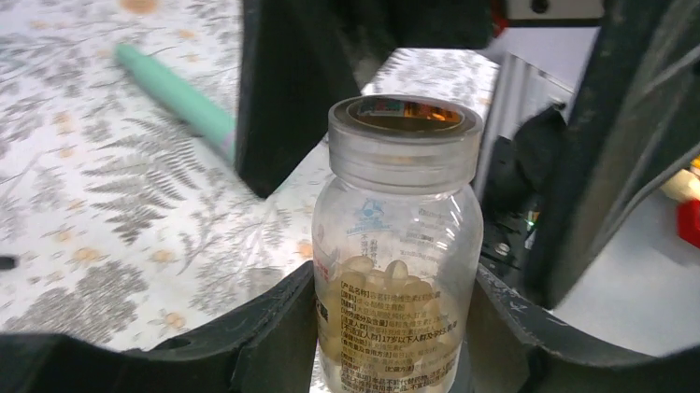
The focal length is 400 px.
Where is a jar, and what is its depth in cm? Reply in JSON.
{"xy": [397, 229], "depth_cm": 9.9}
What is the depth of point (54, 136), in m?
0.385
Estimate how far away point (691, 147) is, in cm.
8.0
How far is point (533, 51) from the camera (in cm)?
70.4
